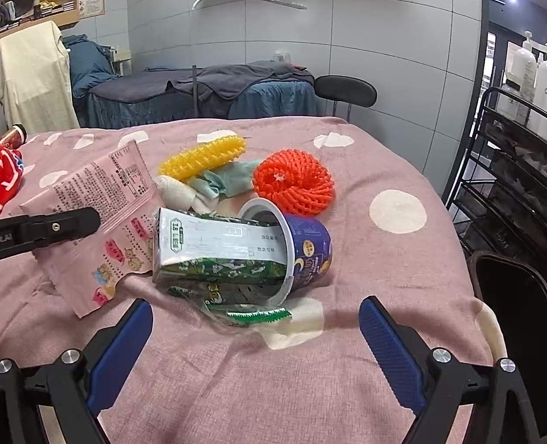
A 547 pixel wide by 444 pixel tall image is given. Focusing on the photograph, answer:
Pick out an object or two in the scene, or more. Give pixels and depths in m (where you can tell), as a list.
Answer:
- tipped cup [295, 251]: 0.202 m
- carton [216, 251]: 0.189 m
- bin [522, 338]

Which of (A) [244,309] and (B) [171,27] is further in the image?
(B) [171,27]

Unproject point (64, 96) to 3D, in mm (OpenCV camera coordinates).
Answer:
(-1180, -734, 1067)

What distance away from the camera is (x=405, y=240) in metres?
0.24

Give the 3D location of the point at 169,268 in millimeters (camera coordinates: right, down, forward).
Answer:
(-70, 31, 172)

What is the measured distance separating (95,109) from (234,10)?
47.39 inches

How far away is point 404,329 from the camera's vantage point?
0.274 ft

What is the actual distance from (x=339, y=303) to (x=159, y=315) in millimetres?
130

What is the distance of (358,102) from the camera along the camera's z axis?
3.660 ft

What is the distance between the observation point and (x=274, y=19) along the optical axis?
1.24 metres

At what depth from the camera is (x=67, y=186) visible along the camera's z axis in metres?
0.15

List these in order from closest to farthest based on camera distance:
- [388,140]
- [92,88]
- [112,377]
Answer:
[112,377] → [388,140] → [92,88]

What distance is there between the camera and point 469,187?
60.5cm

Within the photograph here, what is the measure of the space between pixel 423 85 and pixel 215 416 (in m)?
1.34

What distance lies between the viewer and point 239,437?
10.1cm

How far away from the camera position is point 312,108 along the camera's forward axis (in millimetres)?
1217

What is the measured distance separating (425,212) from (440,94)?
3.476 ft

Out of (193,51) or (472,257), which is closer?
(472,257)
